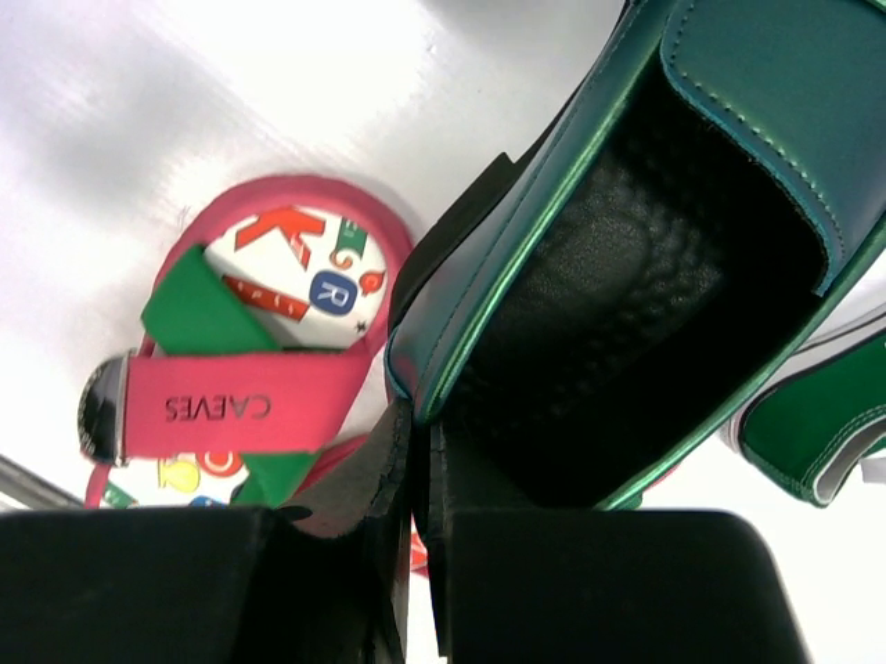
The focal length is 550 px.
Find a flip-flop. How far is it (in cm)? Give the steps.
Location: (302, 248)
Opposite edges: (145, 325), (363, 382)
Size in pixels = sqrt((363 - 145)^2 + (382 - 325)^2) = 225 px
Physical size: about 10.1 cm
Distance = focal length * physical size / size in pixels = 550 * 10.1 / 225 = 24.7 cm
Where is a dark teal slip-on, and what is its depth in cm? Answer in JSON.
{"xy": [623, 280], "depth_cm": 16.0}
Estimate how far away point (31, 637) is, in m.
0.030
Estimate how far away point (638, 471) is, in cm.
13.8
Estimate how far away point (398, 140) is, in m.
0.266
